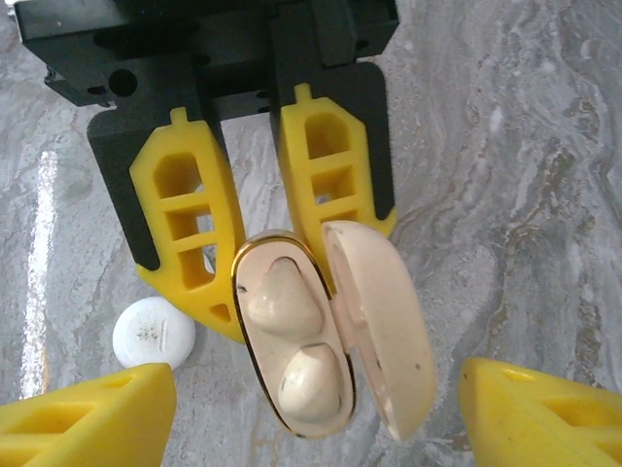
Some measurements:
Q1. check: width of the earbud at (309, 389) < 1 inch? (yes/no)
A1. Yes

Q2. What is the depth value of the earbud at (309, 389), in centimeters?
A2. 8 centimeters

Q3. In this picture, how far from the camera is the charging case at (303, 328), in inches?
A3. 3 inches

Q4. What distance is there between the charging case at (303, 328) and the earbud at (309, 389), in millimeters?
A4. 13 millimeters

